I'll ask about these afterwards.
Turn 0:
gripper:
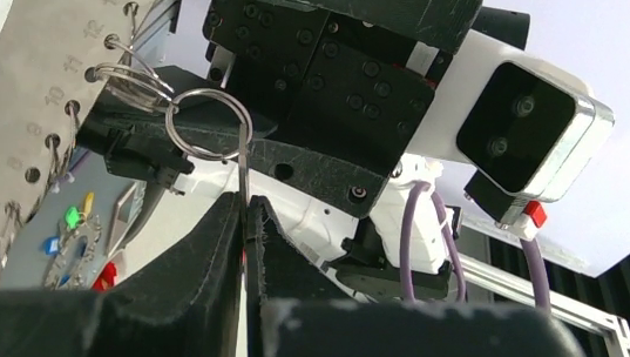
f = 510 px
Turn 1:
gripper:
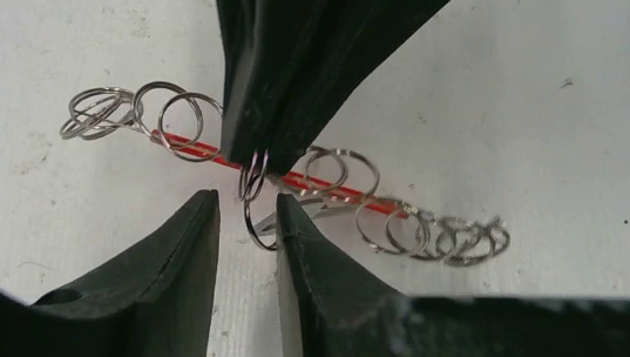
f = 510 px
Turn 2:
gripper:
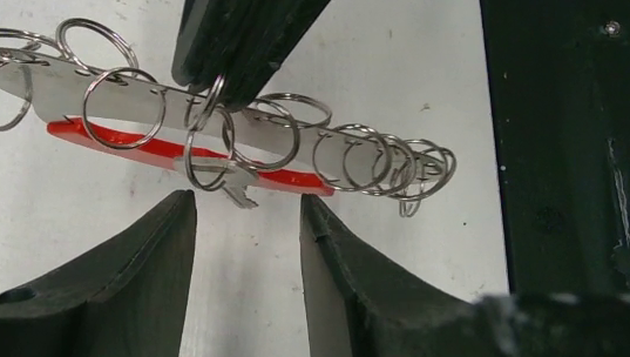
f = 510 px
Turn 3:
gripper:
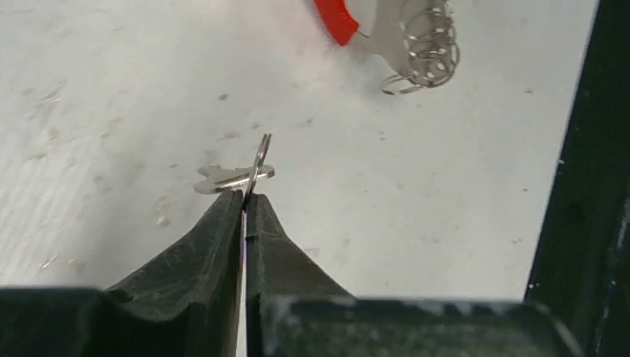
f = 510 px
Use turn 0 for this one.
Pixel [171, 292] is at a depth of 7.6 centimetres.
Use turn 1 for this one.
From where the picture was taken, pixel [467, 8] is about 26.0 centimetres away.
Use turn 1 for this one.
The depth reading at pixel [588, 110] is 24.7 centimetres.
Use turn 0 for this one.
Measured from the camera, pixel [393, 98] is 20.4 centimetres away.
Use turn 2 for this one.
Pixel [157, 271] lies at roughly 9.6 centimetres from the camera.
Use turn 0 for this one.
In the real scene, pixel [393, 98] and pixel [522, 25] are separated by 10.4 centimetres, point to point.
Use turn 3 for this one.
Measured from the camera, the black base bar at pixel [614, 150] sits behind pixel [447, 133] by 5.8 centimetres.
